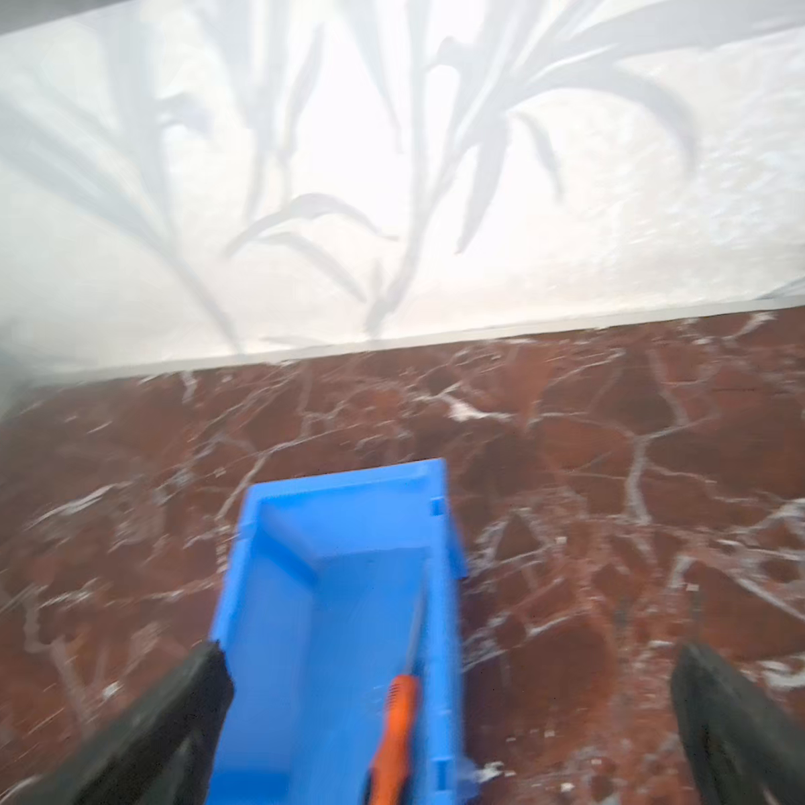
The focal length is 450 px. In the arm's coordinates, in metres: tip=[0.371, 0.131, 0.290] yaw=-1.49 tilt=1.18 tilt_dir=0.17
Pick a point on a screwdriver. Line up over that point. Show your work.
Screwdriver: at (388, 773)
Going straight down, the gripper lands at: (530, 767)
Offset right in the image ≈ -0.091 m
Offset up in the image ≈ -0.003 m
Image right, in the arm's axes = (cos(yaw), sin(yaw)) = (cos(-1.49), sin(-1.49)) = (0.081, -0.997)
Image up, in the arm's axes = (-sin(yaw), cos(yaw)) = (0.997, 0.081)
Move = offset right × image right + offset up × image up = -0.091 × (0.081, -0.997) + (-0.003) × (0.997, 0.081) = (-0.010, 0.090) m
Target = tip + move = (0.371, 0.131) + (-0.010, 0.090) = (0.361, 0.221) m
Distance to move = √((-0.010)² + 0.090²) = 0.091 m
Lined up before the move (within 0.02 m)? 0.091 ≥ 0.02, so no
